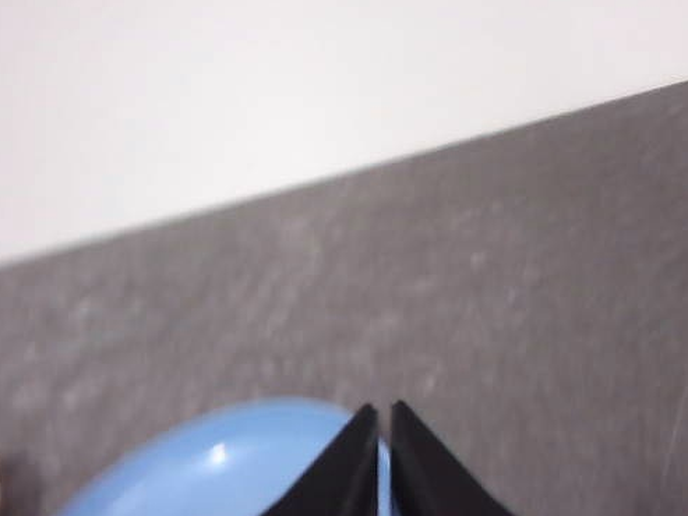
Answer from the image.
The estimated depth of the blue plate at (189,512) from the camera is 32.6 cm.
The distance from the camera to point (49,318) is 65.8 cm.
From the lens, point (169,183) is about 79.7 cm away.
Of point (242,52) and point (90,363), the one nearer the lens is point (90,363).
